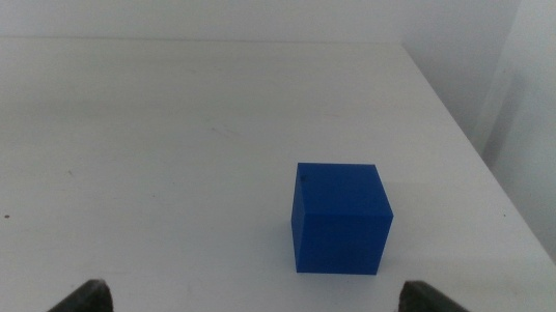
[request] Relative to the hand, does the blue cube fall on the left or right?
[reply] Right, judging by the image.
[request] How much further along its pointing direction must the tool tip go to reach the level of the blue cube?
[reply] Around 14.9 cm forward.
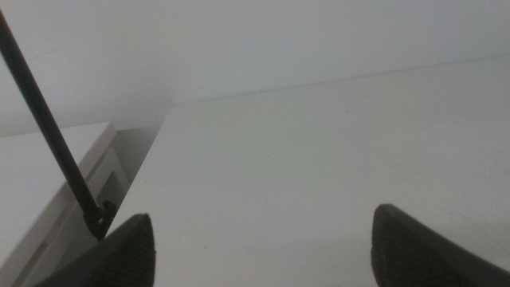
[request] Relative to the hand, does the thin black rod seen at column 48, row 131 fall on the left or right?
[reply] Left, judging by the image.
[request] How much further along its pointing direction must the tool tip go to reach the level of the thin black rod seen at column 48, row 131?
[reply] Around 28.2 cm forward.
